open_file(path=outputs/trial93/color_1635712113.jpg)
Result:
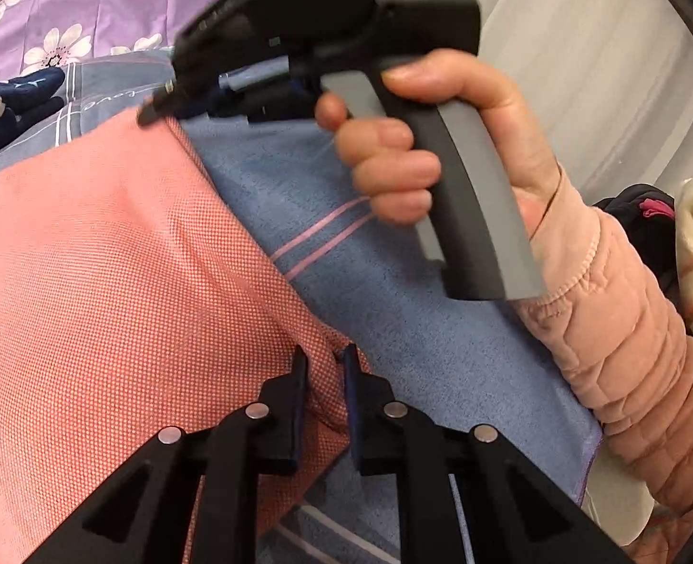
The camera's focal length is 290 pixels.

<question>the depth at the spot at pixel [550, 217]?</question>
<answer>about 0.095 m</answer>
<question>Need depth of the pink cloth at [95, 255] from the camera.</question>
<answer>about 0.100 m</answer>
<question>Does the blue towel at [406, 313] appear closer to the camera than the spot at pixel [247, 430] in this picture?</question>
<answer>no</answer>
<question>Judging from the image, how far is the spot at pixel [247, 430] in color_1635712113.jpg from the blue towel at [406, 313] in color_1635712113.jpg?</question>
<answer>about 0.108 m</answer>
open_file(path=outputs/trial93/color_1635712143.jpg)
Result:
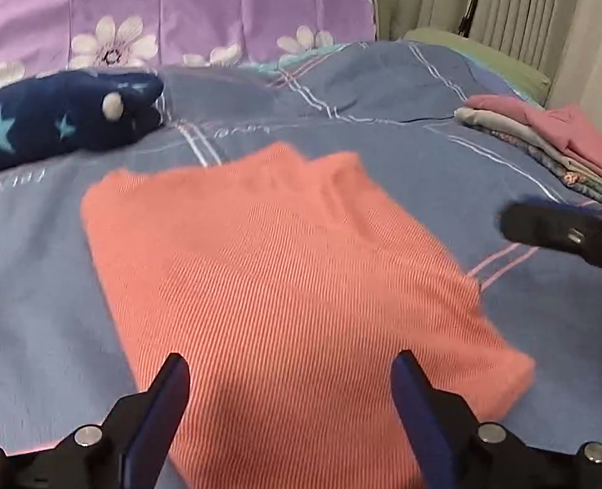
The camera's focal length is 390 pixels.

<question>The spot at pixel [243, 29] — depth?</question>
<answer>about 0.979 m</answer>
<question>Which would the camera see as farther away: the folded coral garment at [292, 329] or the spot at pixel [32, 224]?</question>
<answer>the spot at pixel [32, 224]</answer>
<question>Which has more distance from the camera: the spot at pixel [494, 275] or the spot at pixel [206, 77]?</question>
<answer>the spot at pixel [206, 77]</answer>
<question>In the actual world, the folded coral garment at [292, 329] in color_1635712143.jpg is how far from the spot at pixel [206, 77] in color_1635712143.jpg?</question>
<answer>about 0.656 m</answer>
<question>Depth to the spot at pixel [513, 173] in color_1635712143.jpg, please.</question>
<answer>about 0.381 m</answer>
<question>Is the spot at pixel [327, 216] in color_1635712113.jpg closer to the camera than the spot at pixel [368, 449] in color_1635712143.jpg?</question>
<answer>no</answer>
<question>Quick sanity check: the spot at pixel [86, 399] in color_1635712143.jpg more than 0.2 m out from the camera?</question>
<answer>no</answer>
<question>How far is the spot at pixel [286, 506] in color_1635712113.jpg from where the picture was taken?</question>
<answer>about 0.078 m</answer>
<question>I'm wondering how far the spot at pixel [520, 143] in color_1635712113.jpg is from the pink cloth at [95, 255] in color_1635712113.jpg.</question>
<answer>about 0.186 m</answer>
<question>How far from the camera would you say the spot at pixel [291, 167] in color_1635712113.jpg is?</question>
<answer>about 0.190 m</answer>
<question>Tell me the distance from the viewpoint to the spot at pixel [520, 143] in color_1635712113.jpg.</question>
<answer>about 0.084 m</answer>
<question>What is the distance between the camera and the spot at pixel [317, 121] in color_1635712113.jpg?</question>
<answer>about 0.100 m</answer>
